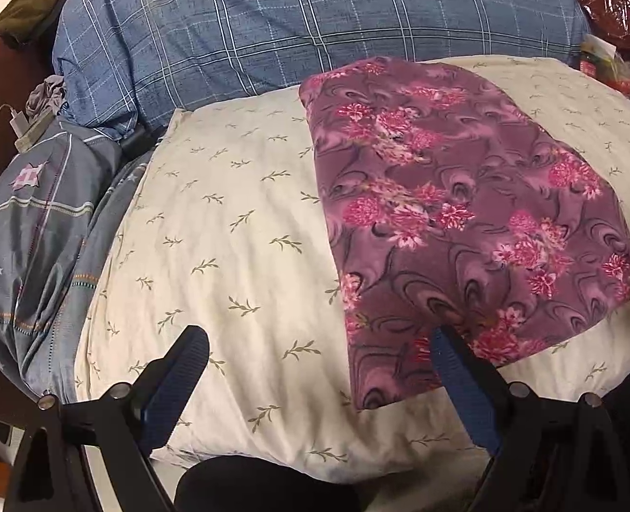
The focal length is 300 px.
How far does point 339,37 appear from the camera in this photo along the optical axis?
367 mm

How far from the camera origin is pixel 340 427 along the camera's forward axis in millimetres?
146

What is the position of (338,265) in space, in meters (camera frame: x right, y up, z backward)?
(0.013, -0.005, -0.161)

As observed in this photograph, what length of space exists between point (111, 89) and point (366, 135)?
543 millimetres

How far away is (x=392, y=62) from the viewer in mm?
242

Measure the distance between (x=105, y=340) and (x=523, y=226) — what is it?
1.067ft

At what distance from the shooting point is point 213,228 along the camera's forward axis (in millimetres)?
244

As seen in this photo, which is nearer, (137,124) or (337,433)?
(337,433)

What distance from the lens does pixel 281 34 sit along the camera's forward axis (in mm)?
371

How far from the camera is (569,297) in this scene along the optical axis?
11.1 cm

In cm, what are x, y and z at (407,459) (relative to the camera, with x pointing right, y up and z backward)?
(5.2, -11.8, -13.6)

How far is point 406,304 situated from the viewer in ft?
0.441

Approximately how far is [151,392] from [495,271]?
0.155m

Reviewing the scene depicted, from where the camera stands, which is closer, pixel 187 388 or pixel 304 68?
pixel 187 388

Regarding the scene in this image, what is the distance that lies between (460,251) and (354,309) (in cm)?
6.2

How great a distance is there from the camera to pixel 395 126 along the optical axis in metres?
0.201

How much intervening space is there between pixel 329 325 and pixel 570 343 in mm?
160

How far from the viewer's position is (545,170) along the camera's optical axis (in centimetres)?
14.8

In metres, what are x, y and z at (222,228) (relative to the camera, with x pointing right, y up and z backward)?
(-0.078, 0.023, -0.242)

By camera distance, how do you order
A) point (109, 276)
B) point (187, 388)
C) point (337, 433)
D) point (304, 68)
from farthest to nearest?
point (304, 68) → point (109, 276) → point (337, 433) → point (187, 388)

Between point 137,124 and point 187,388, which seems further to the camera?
point 137,124

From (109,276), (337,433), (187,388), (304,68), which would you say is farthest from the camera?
(304,68)

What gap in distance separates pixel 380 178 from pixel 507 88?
1.081ft
